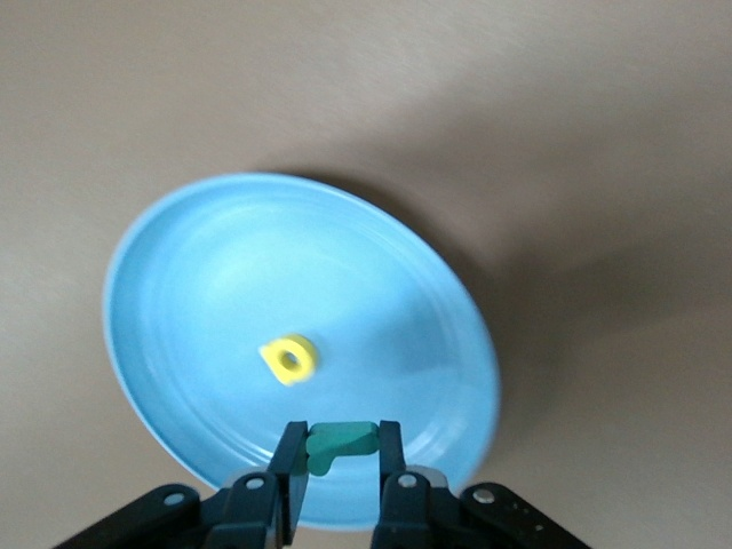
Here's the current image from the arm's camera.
What's the extra depth of pixel (97, 128) beyond pixel (243, 33) (centimeters)?
Answer:
3.1 centimetres
Tell me if pixel (540, 494) is nearer to the camera than 18 centimetres. Return a boolean.
Answer:
False
Depth reading at pixel (371, 353) (centimeters)?
Answer:
21.8 centimetres
What's the depth to pixel (249, 151) (centimeters)?
Answer:
19.9 centimetres
How far back from the lens is pixel (259, 209) (centimeters)?
Answer:
19.8 centimetres
